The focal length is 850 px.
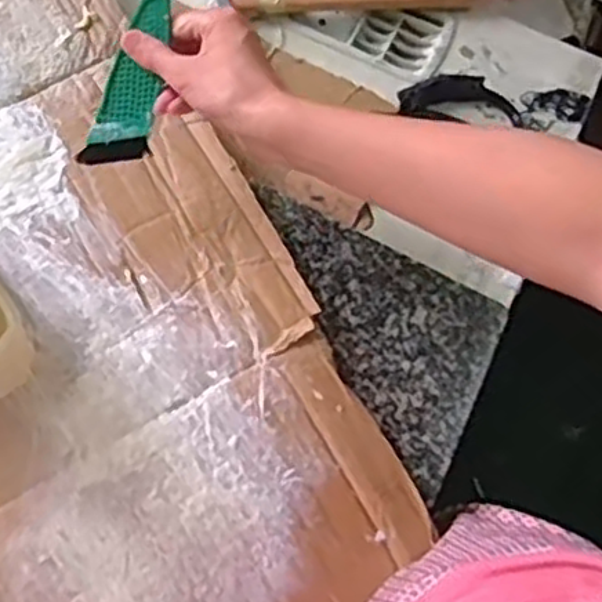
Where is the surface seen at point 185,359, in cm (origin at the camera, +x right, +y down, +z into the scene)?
(-8.3, 4.1, 61.0)

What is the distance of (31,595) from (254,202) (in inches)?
12.35

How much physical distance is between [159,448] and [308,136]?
0.783ft

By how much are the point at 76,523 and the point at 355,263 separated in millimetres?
278

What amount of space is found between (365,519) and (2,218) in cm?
33.7

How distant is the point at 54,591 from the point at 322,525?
0.18 m

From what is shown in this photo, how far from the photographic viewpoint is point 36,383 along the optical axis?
586mm

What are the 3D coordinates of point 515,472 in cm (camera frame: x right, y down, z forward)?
(32.6, 26.1, 144.7)

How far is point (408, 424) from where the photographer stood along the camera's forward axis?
0.63m

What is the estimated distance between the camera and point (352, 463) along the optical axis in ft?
1.98

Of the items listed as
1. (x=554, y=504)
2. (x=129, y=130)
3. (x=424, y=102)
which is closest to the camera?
(x=129, y=130)

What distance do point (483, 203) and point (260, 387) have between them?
0.23 meters

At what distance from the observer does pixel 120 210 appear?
0.64 metres

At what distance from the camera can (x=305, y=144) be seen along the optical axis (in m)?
0.50

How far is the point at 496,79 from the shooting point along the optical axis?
0.77m

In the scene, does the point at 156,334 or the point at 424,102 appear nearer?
the point at 156,334

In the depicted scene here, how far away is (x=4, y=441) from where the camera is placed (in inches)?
22.68

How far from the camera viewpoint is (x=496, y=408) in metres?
1.44

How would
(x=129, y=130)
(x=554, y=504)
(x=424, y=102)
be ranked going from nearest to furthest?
(x=129, y=130) → (x=424, y=102) → (x=554, y=504)

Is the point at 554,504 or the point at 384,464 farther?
the point at 554,504

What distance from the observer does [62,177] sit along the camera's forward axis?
2.099ft

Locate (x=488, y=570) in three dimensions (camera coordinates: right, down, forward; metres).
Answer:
(0.099, 0.146, 0.515)
